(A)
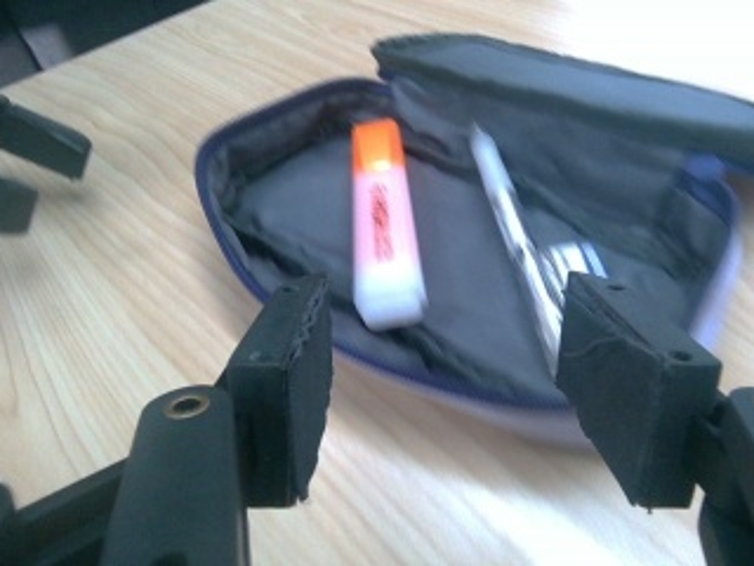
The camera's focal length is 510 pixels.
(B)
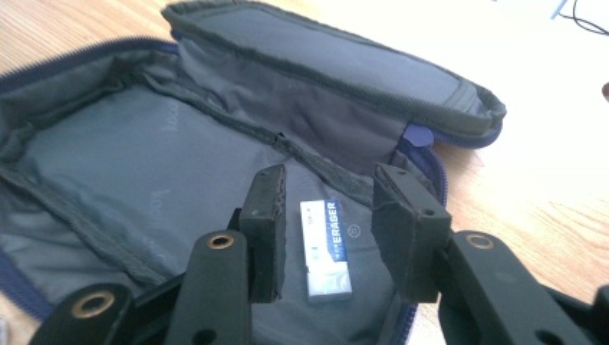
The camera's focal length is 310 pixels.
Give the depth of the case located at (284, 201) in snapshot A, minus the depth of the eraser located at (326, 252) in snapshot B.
0.11 m
